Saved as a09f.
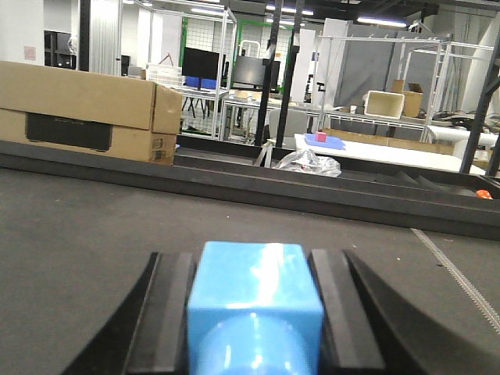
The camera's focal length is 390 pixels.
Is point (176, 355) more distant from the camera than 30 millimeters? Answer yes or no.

Yes

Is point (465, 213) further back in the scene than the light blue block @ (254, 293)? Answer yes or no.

Yes

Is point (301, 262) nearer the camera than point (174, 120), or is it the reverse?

point (301, 262)

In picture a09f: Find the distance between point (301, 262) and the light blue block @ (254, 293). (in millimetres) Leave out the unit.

20

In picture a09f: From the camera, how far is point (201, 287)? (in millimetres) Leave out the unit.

89

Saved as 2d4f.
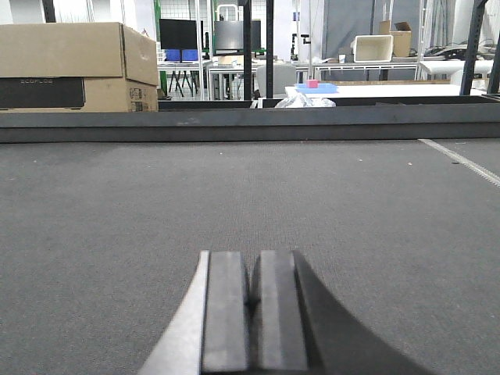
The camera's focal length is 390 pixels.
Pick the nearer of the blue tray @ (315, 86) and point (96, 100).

point (96, 100)

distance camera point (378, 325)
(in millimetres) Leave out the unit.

335

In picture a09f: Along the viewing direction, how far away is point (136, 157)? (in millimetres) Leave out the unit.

1064

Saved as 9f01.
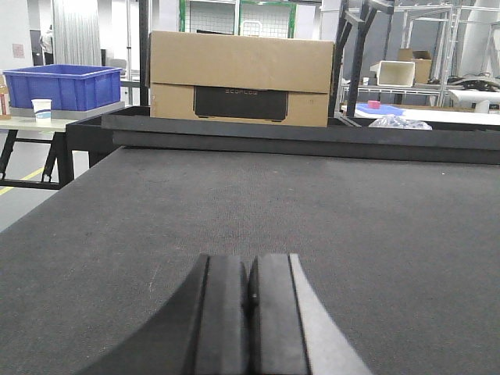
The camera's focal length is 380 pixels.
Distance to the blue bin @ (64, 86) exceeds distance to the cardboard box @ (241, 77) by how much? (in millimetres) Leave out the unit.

495

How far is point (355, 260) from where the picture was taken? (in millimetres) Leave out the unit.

471

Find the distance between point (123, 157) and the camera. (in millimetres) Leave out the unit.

887

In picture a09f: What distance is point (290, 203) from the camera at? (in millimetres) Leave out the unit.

1035

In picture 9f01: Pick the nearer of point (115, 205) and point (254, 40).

point (115, 205)

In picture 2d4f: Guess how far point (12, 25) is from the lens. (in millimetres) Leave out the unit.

962

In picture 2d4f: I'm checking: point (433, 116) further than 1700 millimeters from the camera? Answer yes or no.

No

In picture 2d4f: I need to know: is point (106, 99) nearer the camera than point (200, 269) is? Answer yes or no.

No

